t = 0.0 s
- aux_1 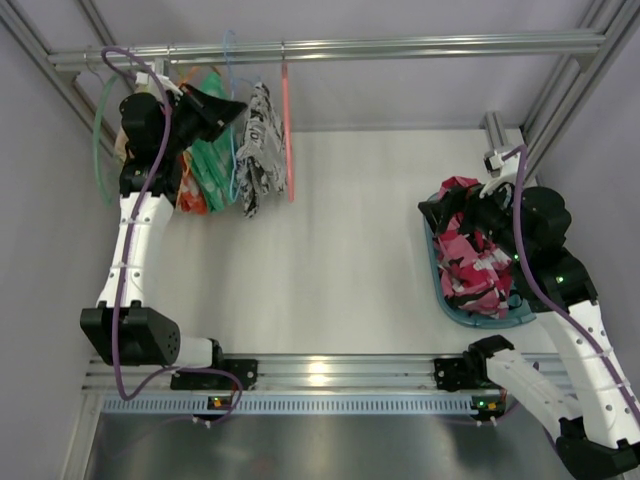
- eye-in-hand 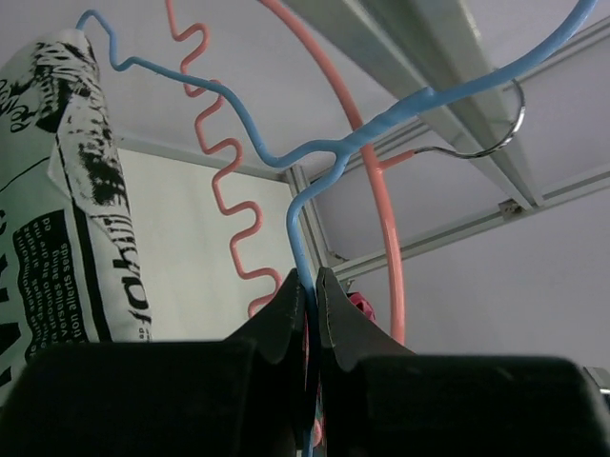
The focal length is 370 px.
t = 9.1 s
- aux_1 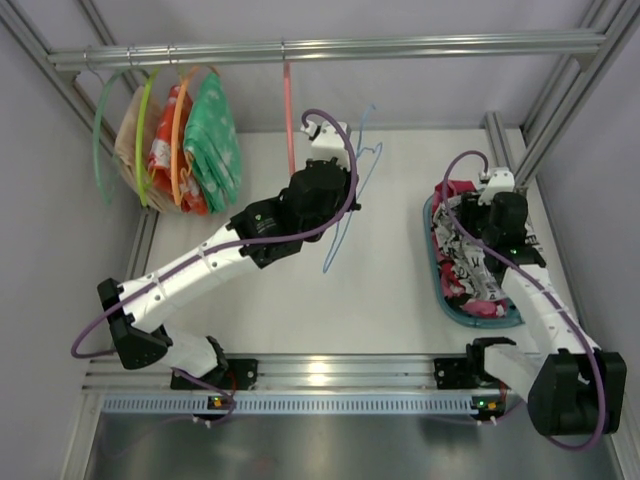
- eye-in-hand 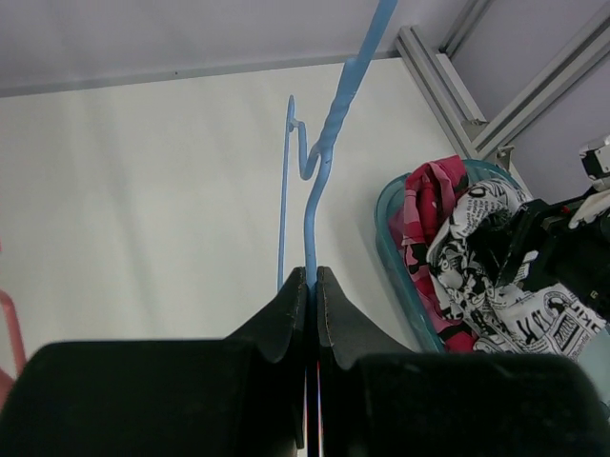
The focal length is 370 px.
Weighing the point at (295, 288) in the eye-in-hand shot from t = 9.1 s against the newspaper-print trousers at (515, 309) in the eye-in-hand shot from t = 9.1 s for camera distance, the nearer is the point at (295, 288) in the eye-in-hand shot from t = 9.1 s.
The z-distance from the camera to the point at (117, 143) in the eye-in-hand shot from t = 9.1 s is 540 mm.
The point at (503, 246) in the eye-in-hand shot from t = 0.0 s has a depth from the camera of 817 mm.
